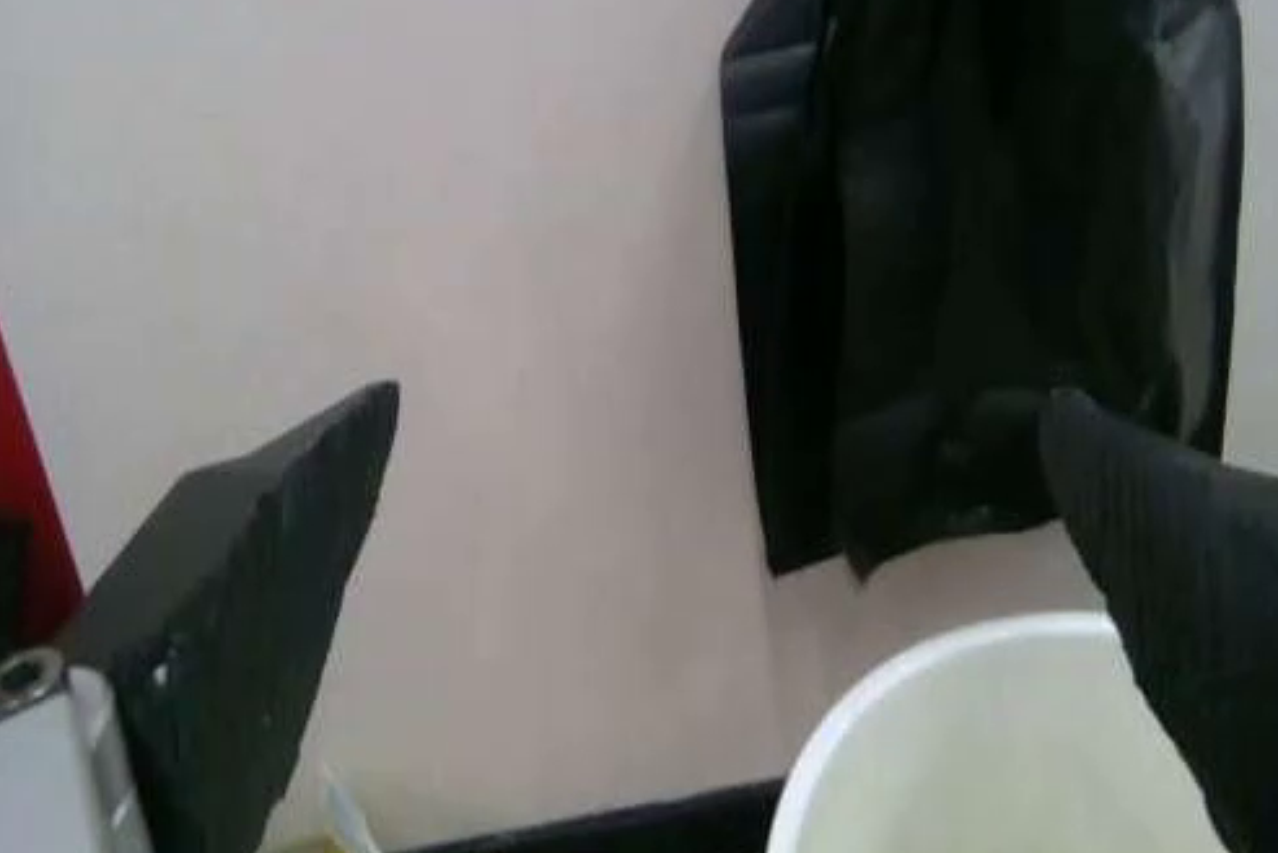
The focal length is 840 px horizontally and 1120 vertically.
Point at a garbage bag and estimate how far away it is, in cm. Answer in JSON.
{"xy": [981, 73], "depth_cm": 44.1}
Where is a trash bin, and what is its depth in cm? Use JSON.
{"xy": [994, 810], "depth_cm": 38.0}
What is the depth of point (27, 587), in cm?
68.3
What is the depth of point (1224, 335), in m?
0.516
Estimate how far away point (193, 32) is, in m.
0.465
